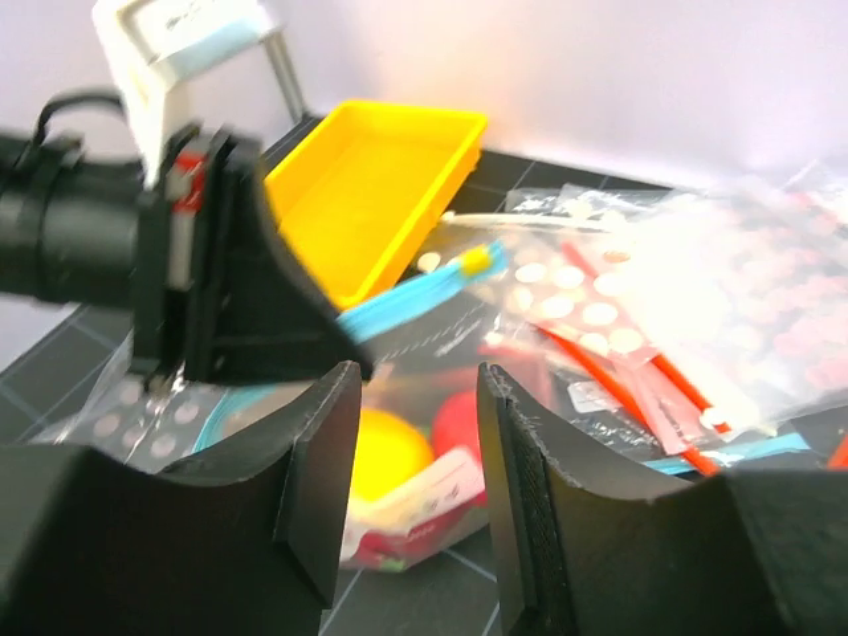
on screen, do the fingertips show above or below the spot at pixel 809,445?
above
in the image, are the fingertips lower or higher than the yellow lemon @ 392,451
higher
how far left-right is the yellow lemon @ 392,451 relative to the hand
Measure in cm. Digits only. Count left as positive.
1.7
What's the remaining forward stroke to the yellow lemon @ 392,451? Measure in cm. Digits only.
5.5
